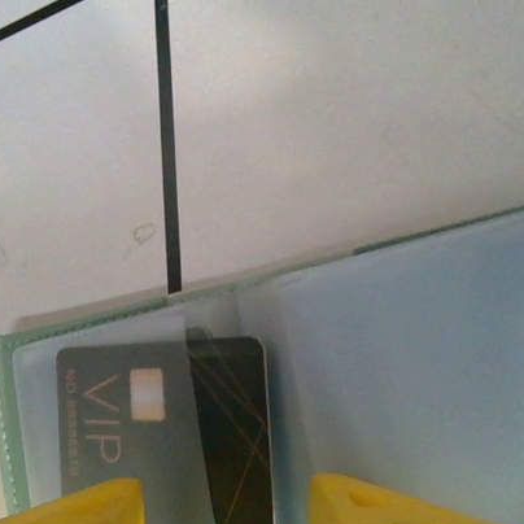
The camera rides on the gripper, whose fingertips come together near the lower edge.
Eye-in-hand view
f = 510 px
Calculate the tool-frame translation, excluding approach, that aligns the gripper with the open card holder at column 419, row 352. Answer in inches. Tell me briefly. Shift 1.3 in to the right and 1.1 in up.
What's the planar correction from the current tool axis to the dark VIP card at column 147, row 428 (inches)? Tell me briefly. Approximately 0.6 in to the left and 0.1 in up.
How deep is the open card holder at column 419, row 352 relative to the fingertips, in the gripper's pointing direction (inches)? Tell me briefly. 0.3 in or so.
